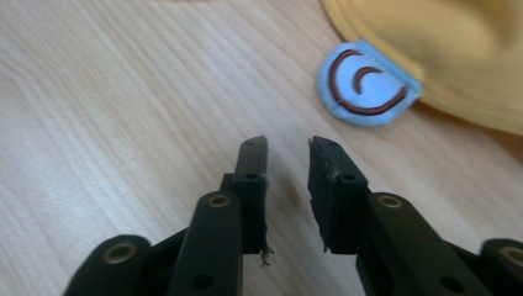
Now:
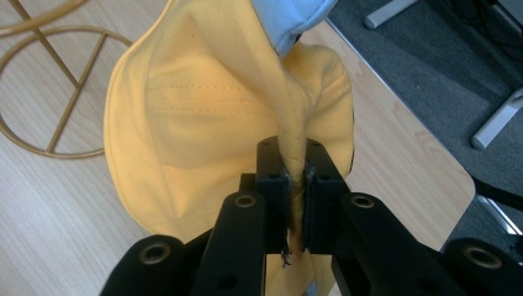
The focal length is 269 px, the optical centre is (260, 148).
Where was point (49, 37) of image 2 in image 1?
out of view
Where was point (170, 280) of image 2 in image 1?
on the gripper
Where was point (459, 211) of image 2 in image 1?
out of view
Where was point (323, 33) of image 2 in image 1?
out of view
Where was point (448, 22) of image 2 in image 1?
out of view
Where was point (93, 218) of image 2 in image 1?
[216, 96]
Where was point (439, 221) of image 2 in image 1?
out of view
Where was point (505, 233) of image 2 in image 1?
out of view
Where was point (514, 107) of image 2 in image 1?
out of view
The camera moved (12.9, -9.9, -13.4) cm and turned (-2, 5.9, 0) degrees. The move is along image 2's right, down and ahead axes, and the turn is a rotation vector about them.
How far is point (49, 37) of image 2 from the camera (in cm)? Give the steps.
Match in image 1: out of view, so can't triangulate
Estimated depth ≈ 30.2 cm
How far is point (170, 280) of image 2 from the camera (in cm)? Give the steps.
Match in image 1: it moves with the camera, so can't triangulate
Estimated depth ≈ 5.2 cm
